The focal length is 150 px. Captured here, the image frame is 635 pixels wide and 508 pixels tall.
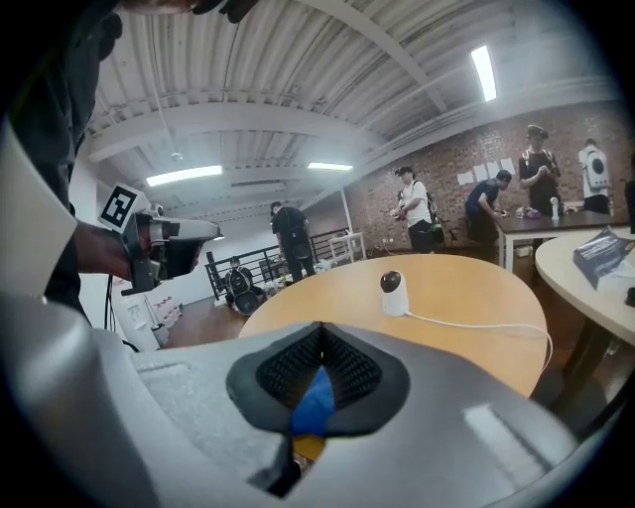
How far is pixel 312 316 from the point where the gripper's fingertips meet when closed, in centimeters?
39.9

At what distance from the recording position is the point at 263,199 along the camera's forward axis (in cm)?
474.2

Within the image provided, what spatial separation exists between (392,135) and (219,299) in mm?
5519

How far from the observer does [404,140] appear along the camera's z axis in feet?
7.99

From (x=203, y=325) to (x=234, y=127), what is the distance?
3.04 metres

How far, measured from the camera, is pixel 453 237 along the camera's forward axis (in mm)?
2278

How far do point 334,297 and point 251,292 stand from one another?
2.18m

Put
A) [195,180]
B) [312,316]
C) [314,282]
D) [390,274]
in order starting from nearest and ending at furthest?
[390,274] < [312,316] < [314,282] < [195,180]

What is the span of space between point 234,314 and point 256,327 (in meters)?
2.40

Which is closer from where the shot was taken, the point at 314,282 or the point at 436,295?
the point at 436,295

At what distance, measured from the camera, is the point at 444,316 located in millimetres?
277

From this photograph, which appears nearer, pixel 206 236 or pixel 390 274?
pixel 206 236

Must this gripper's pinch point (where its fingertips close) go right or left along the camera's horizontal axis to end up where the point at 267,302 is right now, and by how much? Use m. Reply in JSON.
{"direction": "left", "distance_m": 0.252}

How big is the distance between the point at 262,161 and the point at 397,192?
10.535 ft

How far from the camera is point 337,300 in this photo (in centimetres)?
54.0

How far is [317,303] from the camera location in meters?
0.55

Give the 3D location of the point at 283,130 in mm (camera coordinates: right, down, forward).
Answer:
(-545, -1698, 1716)

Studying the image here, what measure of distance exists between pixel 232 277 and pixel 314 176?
3448mm

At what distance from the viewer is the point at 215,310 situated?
8.569ft

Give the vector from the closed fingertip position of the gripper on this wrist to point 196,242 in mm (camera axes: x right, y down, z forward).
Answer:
(-184, -67, 81)

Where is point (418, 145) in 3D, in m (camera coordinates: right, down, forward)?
(1.994, -2.208, 2.387)

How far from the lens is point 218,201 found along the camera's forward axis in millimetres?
4103

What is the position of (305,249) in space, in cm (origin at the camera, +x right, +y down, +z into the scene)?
(-25.5, -3.0, 221.9)

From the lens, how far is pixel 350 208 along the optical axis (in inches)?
179.67

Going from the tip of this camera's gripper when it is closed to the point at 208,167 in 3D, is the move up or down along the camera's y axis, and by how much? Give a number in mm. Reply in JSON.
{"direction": "up", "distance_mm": 1251}

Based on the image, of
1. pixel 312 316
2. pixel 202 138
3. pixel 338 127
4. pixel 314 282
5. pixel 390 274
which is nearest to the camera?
pixel 390 274
